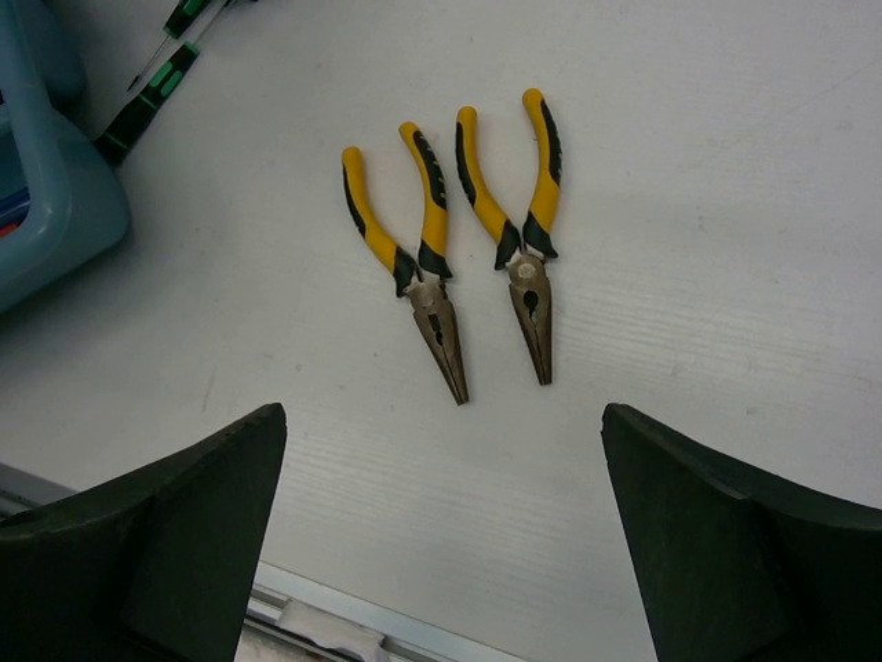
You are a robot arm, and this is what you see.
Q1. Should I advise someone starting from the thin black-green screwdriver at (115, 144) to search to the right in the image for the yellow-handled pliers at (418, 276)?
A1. yes

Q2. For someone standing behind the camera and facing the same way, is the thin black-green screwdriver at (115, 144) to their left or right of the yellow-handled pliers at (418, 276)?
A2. left

